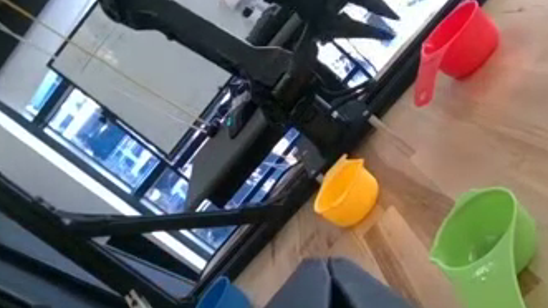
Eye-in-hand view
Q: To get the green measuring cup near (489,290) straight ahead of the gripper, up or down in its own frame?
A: down
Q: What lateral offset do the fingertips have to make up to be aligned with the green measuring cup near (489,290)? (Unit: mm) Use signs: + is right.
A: 108
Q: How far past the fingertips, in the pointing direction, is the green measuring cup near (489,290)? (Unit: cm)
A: 17.5
